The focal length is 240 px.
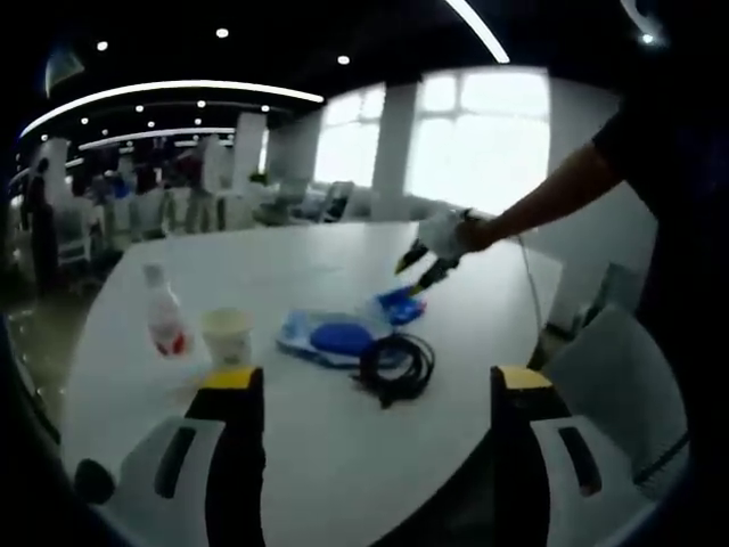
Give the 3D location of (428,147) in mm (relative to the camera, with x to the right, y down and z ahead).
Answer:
(685, -1515, 2698)

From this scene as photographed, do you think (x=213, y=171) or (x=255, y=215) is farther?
(x=255, y=215)

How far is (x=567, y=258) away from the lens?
68.33 inches

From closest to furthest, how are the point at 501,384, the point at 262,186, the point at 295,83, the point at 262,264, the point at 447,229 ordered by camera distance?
1. the point at 501,384
2. the point at 447,229
3. the point at 262,264
4. the point at 262,186
5. the point at 295,83

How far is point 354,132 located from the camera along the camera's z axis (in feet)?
11.684

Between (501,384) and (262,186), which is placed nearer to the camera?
(501,384)

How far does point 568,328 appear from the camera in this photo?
69.27 inches

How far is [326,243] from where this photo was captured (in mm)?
977

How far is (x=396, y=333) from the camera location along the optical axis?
0.423 metres

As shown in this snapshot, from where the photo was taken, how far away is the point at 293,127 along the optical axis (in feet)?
16.011

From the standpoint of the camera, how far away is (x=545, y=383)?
76 millimetres

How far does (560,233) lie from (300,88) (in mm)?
5152

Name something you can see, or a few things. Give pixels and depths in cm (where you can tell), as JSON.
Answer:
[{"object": "paper cup", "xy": [226, 336], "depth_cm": 24.4}, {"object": "clear bottle", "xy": [165, 315]}]

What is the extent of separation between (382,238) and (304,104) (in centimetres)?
519.8

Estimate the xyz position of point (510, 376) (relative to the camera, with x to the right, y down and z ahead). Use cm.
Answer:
(6.2, 4.8, 8.8)

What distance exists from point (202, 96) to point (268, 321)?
5.565 metres

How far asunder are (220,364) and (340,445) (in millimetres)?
185

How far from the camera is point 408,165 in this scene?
2.920 m
